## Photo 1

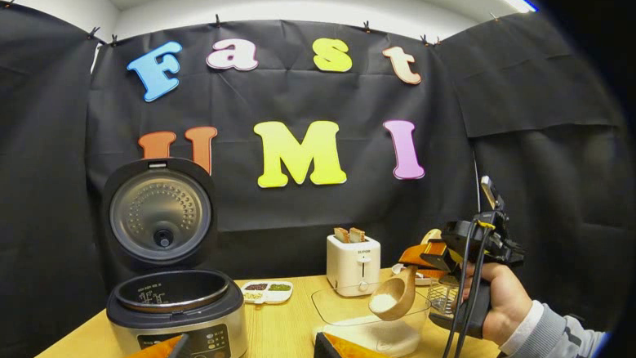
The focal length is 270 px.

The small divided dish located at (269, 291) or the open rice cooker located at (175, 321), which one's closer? open rice cooker
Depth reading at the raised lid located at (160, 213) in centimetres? 42.4
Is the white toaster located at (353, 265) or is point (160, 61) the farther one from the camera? point (160, 61)
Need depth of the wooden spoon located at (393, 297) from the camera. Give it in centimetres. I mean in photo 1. 37.0
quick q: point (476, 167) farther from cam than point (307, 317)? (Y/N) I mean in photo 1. Y
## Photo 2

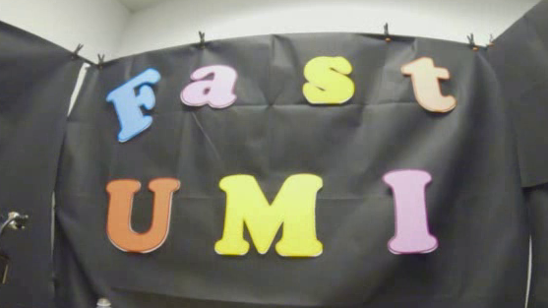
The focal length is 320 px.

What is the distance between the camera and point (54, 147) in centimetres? 114.6
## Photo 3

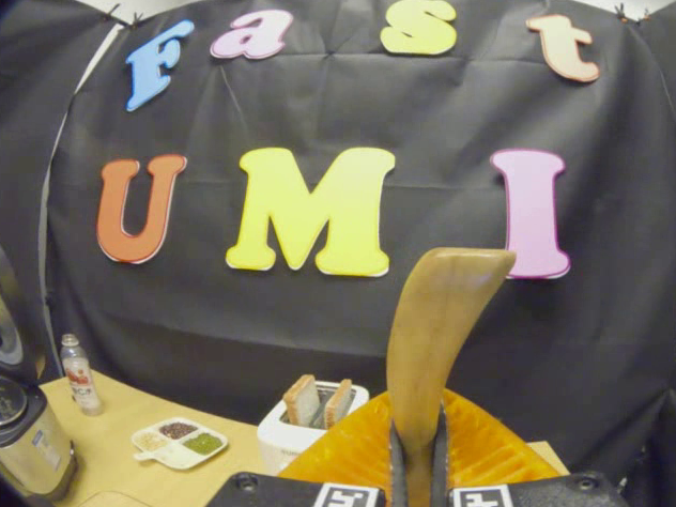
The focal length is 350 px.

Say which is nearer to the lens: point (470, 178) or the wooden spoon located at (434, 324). wooden spoon located at (434, 324)
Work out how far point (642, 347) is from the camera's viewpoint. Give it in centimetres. 54.8
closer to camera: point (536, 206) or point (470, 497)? point (470, 497)
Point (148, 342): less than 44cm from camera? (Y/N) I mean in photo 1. Y
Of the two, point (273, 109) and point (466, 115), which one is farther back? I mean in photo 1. point (466, 115)
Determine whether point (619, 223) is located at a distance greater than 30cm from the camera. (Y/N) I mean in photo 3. Y
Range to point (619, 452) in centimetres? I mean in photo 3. 54.0
